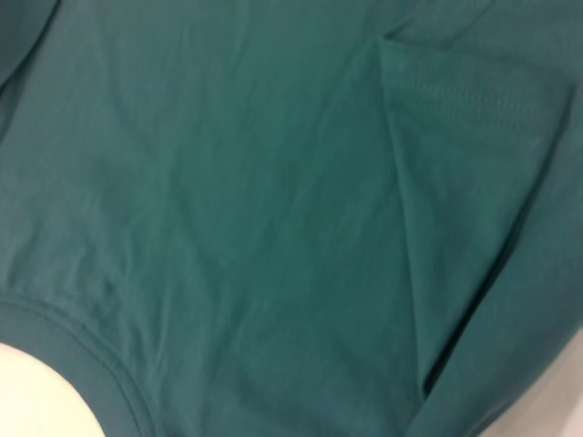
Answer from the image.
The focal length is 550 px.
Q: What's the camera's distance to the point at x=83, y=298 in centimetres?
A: 29.3
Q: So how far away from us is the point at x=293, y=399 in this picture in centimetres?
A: 22.7
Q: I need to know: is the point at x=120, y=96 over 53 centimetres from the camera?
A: no
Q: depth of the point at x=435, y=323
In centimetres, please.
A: 20.6
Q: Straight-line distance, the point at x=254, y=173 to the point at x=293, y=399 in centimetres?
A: 10.4
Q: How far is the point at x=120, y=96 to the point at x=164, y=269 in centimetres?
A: 11.3
